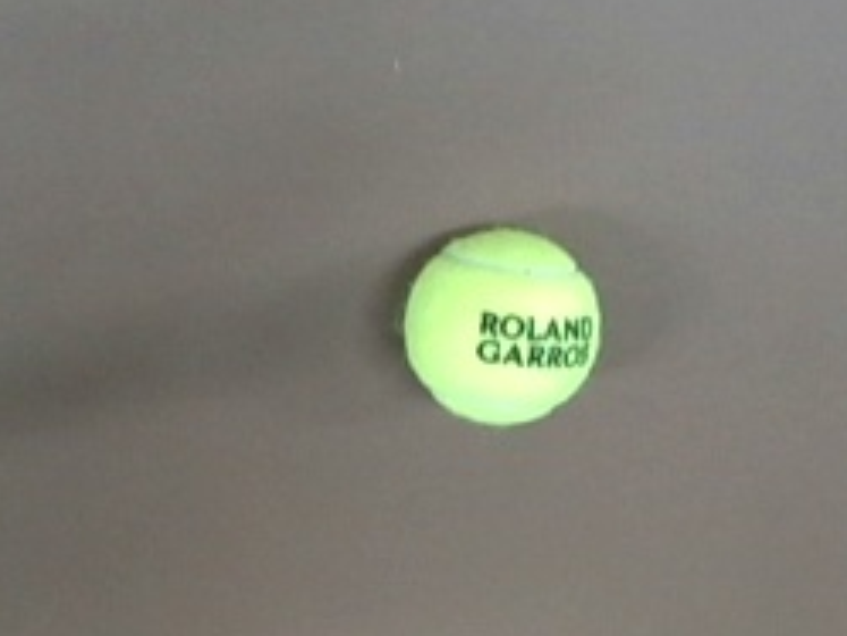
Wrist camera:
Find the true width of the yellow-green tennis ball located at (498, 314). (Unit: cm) approx. 6.6 cm
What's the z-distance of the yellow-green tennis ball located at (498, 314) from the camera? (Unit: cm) approx. 43.5 cm
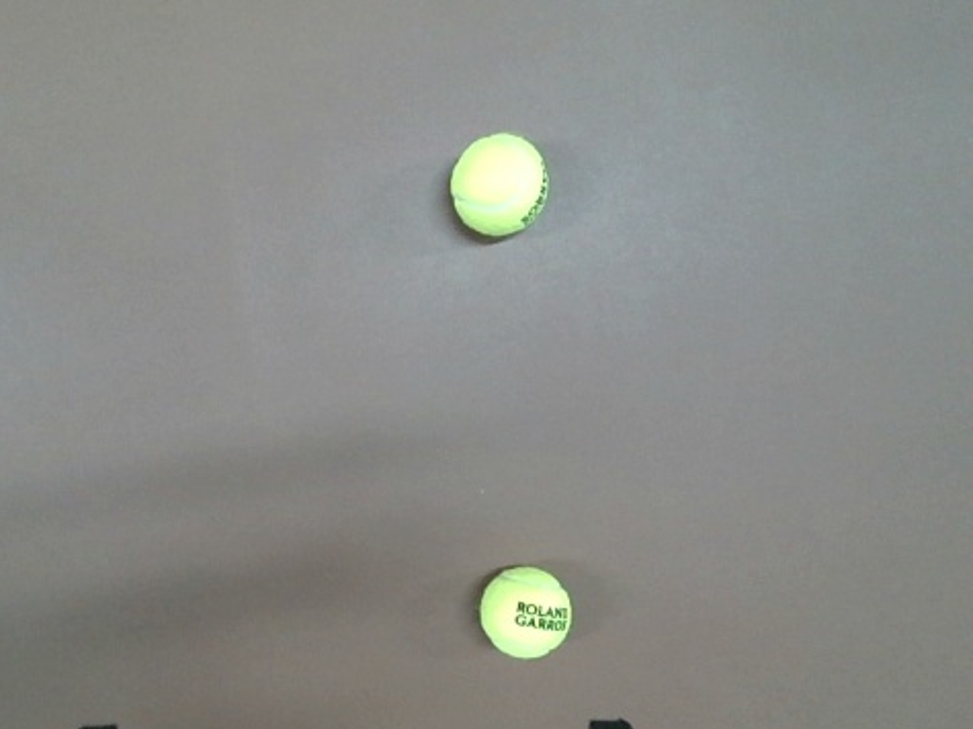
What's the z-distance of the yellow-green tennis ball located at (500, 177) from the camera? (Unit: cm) approx. 52.8 cm
